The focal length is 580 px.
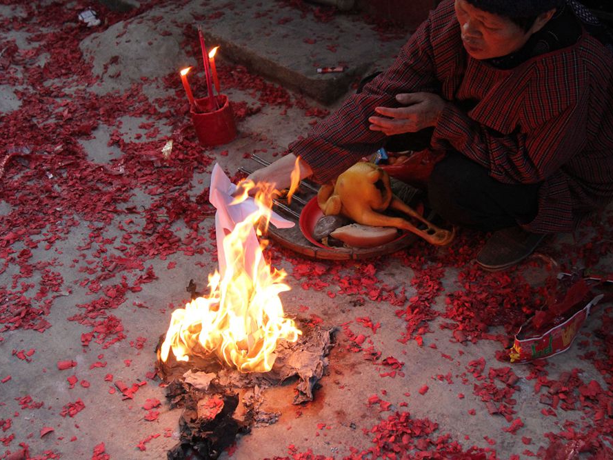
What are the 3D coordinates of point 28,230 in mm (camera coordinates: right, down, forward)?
(-1629, 4, 3353)

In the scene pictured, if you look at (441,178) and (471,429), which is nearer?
(471,429)

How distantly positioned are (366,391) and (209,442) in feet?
2.12

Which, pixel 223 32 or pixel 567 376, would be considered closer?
pixel 567 376

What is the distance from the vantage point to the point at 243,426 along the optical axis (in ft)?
7.17

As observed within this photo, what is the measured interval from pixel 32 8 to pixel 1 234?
13.7 feet

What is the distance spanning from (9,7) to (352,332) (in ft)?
20.1

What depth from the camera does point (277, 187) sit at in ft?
8.13

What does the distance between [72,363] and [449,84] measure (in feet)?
6.82

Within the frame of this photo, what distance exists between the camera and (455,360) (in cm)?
241

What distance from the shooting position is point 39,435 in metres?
2.26

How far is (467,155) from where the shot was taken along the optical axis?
8.18 feet

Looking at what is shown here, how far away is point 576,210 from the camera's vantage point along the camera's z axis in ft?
8.68

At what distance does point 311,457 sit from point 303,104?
281 centimetres

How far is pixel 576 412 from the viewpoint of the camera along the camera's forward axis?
215 cm

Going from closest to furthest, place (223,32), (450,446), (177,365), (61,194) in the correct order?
(450,446) < (177,365) < (61,194) < (223,32)

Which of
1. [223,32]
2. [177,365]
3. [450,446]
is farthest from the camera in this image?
[223,32]

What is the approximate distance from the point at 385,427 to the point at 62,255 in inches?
80.1

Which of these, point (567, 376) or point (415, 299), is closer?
point (567, 376)

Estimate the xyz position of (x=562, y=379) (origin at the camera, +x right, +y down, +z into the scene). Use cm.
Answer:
(99, 58, 226)

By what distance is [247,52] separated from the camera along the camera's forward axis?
464 cm

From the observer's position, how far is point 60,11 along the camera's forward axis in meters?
6.25

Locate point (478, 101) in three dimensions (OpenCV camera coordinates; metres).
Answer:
(0.74, -0.55, 2.49)
